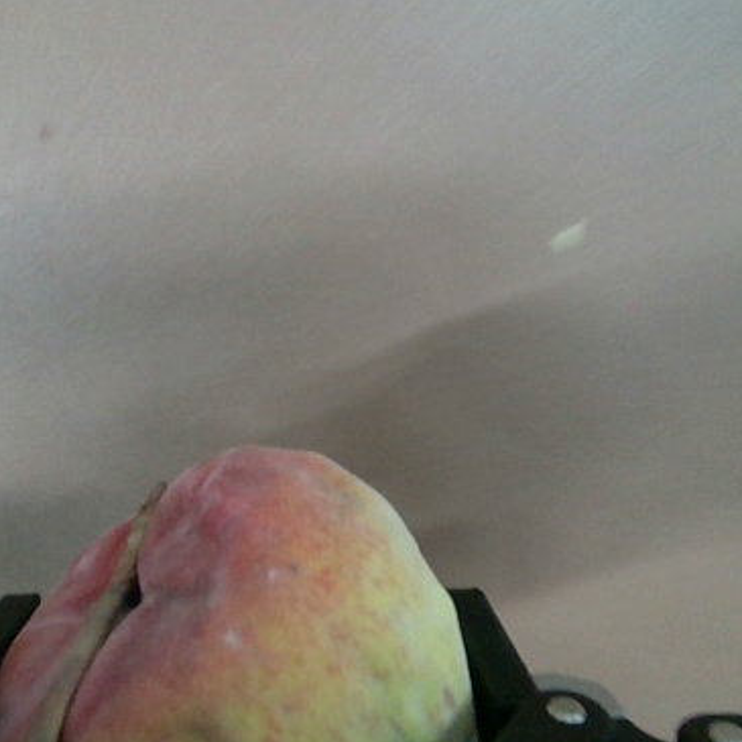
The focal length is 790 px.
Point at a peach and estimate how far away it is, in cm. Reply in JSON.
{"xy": [246, 649], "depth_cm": 10.9}
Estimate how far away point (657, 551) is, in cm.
19.3
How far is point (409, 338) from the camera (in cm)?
18.7
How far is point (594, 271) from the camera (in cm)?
17.7
